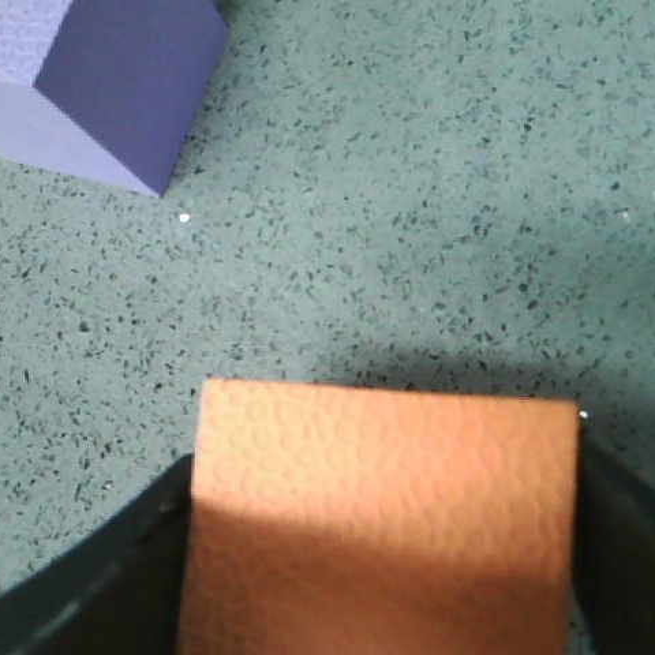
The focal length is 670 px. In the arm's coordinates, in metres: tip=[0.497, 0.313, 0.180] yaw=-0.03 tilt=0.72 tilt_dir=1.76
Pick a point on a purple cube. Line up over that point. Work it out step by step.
Purple cube: at (78, 88)
Spot straight below the gripper: (389, 496)
Offset right in the image ~ -0.071 m
Offset up in the image ~ 0.096 m
Image right, in the arm's axes = (cos(yaw), sin(yaw)) = (cos(-0.03), sin(-0.03)) = (1.000, -0.030)
Image up, in the arm's axes = (-sin(yaw), cos(yaw)) = (0.030, 1.000)
Move = offset right * image right + offset up * image up = -0.071 * (1.000, -0.030) + 0.096 * (0.030, 1.000) = (-0.068, 0.098) m
Target = tip + move = (0.497, 0.313) + (-0.068, 0.098) = (0.429, 0.411) m
Length of the move = sqrt((-0.068)**2 + 0.098**2) = 0.119 m
Lined up before moving (within 0.02 m)? 0.119 >= 0.02, so no
